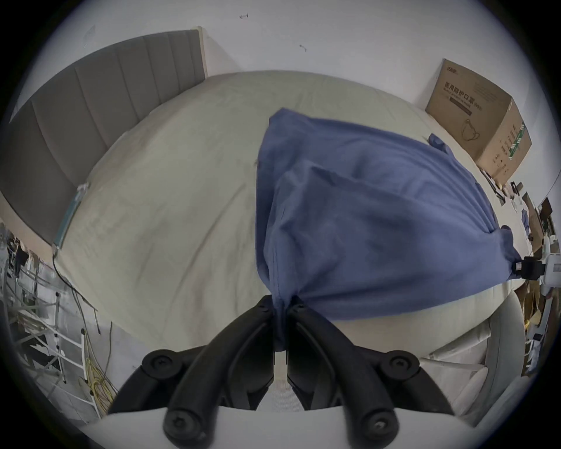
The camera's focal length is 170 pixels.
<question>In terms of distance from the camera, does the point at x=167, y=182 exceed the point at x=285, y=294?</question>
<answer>yes</answer>
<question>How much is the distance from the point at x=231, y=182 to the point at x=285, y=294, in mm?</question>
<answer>142 mm</answer>
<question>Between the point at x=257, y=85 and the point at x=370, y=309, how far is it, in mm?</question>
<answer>674 mm</answer>
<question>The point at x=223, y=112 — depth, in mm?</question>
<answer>304 mm</answer>
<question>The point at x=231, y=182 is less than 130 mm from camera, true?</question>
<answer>no</answer>
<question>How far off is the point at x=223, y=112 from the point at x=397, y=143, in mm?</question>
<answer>377 mm</answer>
